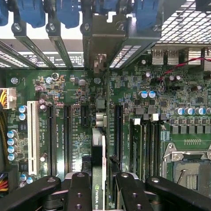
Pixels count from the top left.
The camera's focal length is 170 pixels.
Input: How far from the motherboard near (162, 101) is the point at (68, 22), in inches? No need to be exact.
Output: Close to 6in.
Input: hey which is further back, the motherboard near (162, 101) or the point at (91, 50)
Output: I think the motherboard near (162, 101).
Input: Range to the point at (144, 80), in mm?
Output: Approximately 219mm.
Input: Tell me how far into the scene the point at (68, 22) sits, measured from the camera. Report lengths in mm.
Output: About 95mm from the camera.
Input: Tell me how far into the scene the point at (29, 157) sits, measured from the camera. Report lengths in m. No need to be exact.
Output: 0.20m or so.
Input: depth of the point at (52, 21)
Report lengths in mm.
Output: Somewhere near 98mm.
